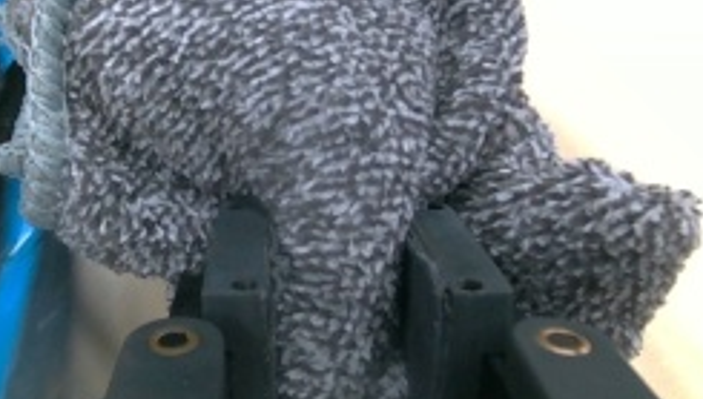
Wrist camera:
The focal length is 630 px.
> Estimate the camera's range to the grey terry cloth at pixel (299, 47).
It's roughly 76 millimetres from the lens.
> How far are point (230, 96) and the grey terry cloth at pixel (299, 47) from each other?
~10 millimetres
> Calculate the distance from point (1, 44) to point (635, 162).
I'd say 174 millimetres.
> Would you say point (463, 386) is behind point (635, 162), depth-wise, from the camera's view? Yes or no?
no
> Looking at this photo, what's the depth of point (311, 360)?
Estimated at 75 millimetres.
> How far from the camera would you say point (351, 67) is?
Looks like 76 millimetres.
